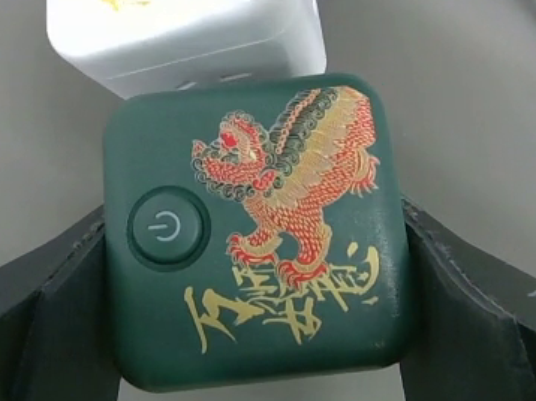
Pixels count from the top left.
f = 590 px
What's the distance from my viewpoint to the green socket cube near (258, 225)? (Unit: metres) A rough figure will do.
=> 0.11 m
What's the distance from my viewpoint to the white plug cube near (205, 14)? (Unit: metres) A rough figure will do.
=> 0.12 m
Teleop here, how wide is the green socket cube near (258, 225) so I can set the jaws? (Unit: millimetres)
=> 55 mm
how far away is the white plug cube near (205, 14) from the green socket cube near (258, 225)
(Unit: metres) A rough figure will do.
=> 0.05 m
